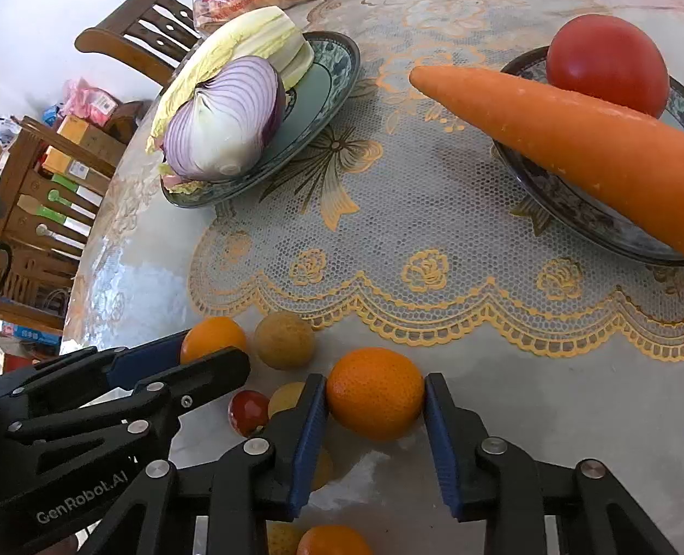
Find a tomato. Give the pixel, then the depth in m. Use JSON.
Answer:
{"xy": [606, 65], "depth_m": 0.086}

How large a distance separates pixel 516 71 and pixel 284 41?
157 mm

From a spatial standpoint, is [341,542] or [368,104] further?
[368,104]

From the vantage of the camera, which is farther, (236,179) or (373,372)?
(236,179)

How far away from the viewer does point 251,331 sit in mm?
171

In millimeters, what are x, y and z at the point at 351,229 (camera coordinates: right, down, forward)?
(4, -24, 166)

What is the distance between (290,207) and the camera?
18.8cm

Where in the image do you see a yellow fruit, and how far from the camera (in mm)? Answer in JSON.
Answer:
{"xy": [285, 546], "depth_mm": 108}

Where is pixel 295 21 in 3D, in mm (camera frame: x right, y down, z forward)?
(-61, -289, 296)

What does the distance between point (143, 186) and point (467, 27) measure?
0.325 meters

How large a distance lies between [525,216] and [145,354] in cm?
19.0

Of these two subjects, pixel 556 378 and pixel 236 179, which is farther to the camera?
pixel 236 179

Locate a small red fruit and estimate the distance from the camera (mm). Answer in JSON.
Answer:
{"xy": [249, 411], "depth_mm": 135}

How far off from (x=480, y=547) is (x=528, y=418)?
0.059m

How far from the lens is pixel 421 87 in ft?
0.441

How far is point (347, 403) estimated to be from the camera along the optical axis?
0.105 m

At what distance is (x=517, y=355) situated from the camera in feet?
0.380

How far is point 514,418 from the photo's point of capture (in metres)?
0.108

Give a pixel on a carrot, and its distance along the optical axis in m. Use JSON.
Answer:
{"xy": [623, 166], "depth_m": 0.074}

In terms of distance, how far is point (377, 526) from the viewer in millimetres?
114

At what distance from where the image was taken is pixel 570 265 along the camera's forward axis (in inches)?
4.59

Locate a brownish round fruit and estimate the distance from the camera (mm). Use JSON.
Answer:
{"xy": [285, 340], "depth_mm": 135}
